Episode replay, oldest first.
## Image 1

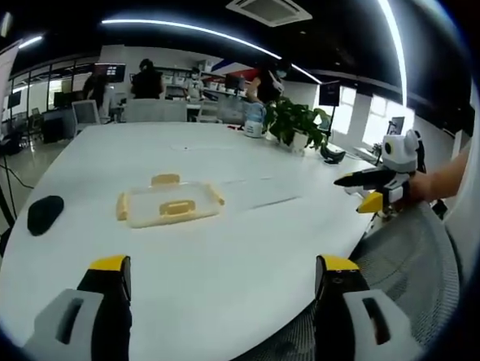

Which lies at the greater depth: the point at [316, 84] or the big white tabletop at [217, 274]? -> point at [316, 84]
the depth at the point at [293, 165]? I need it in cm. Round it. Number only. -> 67
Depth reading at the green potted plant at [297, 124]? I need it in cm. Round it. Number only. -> 81
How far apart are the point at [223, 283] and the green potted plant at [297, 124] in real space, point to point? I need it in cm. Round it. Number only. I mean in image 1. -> 81
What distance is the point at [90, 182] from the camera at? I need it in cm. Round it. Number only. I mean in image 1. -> 29
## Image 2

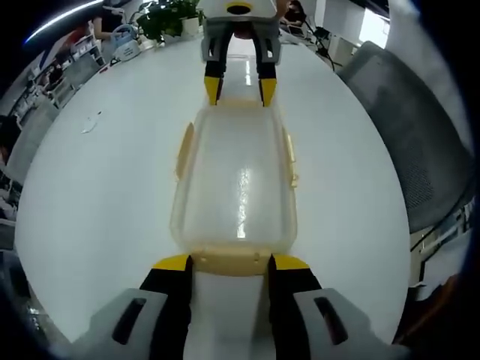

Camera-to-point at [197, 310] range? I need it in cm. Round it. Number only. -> 10
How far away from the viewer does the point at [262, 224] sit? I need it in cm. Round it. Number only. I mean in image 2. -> 13
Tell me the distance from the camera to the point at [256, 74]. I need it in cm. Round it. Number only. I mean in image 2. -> 26
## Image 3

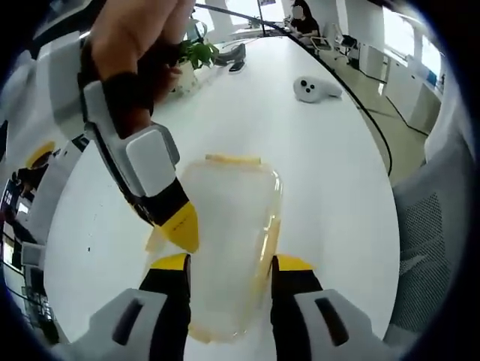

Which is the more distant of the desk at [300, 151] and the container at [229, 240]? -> desk
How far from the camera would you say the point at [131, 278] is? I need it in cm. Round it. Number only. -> 18
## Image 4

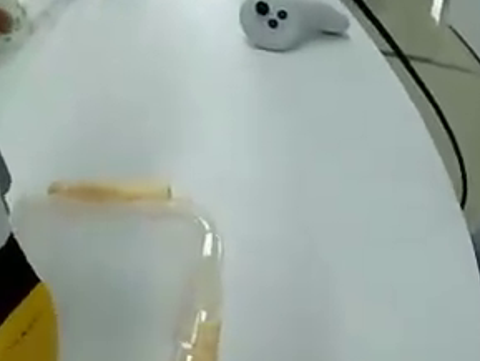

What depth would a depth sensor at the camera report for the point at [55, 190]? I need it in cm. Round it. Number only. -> 24
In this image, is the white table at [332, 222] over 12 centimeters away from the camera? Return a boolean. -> true
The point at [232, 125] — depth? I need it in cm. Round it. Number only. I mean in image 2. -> 19
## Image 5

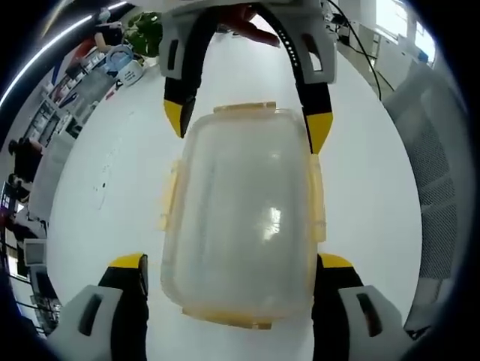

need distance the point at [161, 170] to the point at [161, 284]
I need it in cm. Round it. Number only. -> 16
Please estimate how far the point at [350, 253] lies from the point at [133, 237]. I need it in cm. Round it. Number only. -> 29
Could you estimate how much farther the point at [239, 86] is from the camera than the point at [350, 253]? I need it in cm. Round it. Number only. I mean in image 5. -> 14
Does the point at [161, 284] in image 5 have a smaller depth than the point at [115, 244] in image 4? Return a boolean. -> true
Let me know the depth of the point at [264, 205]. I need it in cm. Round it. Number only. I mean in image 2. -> 14
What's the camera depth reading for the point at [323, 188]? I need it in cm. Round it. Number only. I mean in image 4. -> 25
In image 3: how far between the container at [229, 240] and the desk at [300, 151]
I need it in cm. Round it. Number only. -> 18
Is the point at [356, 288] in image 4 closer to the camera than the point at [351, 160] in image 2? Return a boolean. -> false
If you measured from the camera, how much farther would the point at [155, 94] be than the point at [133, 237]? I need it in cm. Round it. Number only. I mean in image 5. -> 16
